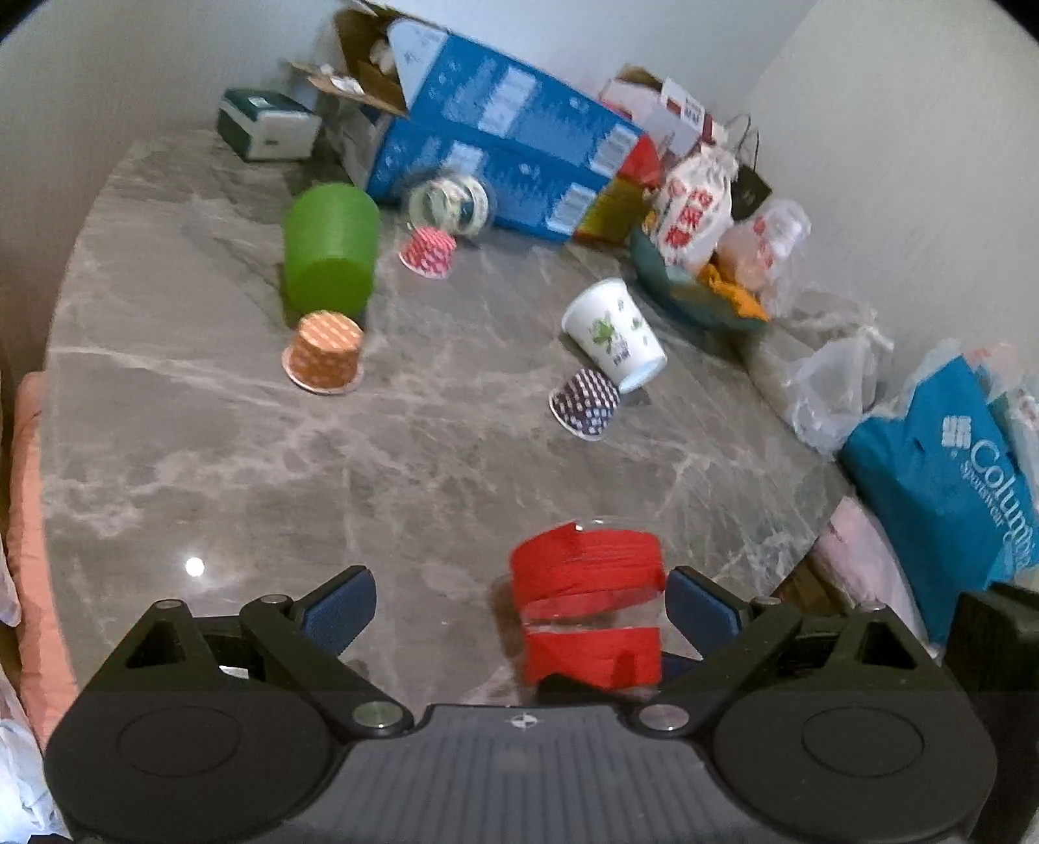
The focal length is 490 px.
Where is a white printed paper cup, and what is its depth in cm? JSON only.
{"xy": [604, 321], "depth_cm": 38.3}
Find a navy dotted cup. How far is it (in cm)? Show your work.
Pixel: (586, 402)
Opposite edges: (566, 382), (607, 424)
Apparent size = sqrt((607 - 566)**2 + (424 - 382)**2) = 59 px
True size ~ 4.1 cm
Distance from the camera = focal length * true size / apparent size = 490 * 4.1 / 59 = 34.1 cm
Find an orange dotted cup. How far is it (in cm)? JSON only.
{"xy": [323, 358], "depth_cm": 24.2}
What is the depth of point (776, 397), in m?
0.584
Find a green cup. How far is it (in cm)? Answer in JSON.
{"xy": [330, 226], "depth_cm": 26.2}
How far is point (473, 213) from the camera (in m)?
0.430
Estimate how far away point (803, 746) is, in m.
0.047
